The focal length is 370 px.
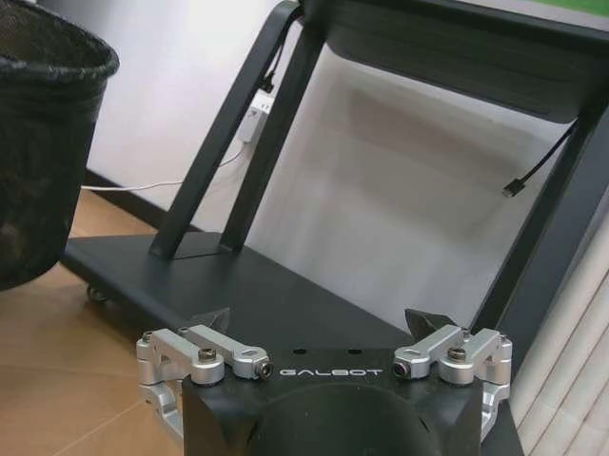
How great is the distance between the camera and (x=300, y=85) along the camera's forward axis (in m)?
0.75

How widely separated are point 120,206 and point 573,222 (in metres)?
1.05

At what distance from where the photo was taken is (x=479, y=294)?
75.4 centimetres

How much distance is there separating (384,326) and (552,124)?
50.2 centimetres

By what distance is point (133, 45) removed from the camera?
1.04 m

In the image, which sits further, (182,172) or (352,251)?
(182,172)

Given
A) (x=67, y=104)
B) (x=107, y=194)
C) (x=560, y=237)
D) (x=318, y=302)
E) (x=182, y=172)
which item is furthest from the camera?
(x=107, y=194)

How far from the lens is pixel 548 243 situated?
1.469 feet

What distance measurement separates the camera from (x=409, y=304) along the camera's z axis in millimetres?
801

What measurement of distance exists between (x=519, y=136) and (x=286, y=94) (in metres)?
0.46

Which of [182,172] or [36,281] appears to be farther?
[182,172]

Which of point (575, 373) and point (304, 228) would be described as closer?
point (575, 373)

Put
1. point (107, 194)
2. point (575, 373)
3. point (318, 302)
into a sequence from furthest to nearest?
point (107, 194), point (318, 302), point (575, 373)

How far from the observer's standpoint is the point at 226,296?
1.948ft

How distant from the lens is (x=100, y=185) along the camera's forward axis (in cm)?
108.8

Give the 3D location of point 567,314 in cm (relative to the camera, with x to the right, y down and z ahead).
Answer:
(42.5, 13.2, 58.5)

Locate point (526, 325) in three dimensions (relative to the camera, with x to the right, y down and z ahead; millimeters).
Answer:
(272, 113, 442)

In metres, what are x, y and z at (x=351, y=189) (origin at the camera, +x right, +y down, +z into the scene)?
(0.118, -0.095, 0.842)

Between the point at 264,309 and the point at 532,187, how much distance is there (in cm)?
56.0

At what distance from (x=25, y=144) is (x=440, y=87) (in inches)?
26.76

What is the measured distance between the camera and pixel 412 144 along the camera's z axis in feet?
2.59

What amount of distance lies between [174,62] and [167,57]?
1.08 inches

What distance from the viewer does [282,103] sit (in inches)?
29.70
